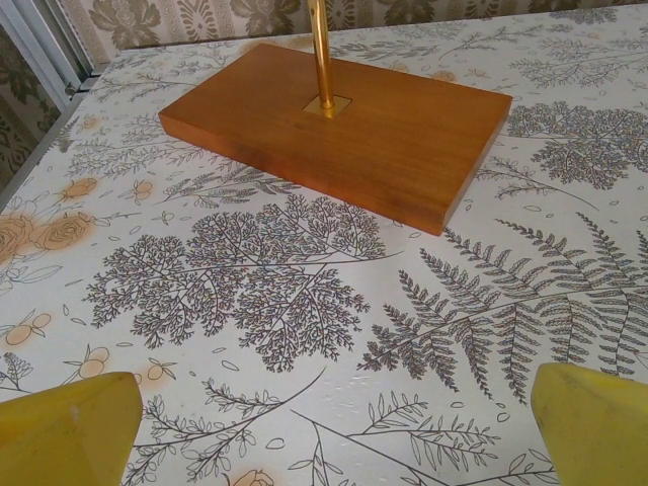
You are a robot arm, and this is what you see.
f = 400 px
How far is pixel <46, 215> from where the picture was taken? A rough figure will do.
=> 246 mm
quick check: pixel <517, 255> or pixel <158, 139> closer to cam?
=> pixel <517, 255>
Please verify whether the lens is less than 90 mm from pixel <489, 390>. Answer yes or no.
=> no
